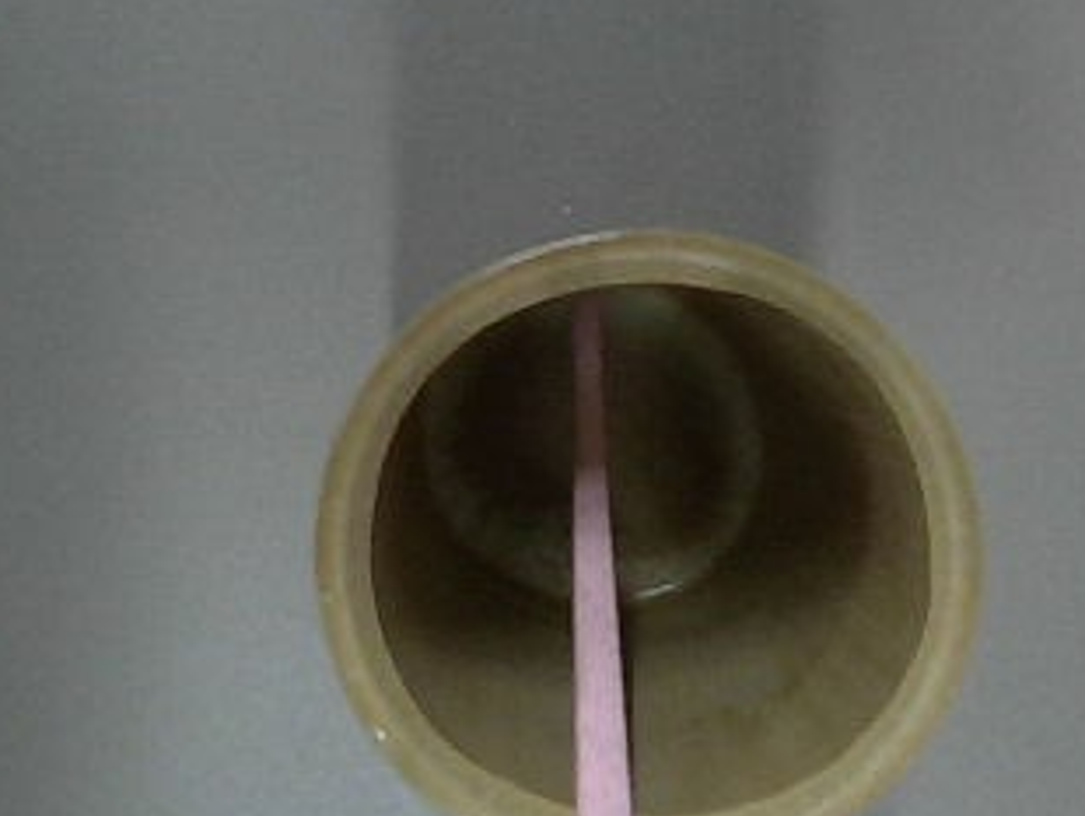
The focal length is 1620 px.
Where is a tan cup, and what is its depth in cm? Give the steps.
Location: (358, 537)
Endpoints: (320, 593), (974, 521)
Apparent size = sqrt((974 - 320)^2 + (593 - 521)^2) = 658 px
Real size: about 8.3 cm
Depth = focal length * real size / apparent size = 1620 * 8.3 / 658 = 20.4 cm
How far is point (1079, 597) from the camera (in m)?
0.32
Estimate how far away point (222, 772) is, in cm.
33.0
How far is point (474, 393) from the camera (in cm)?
30.6
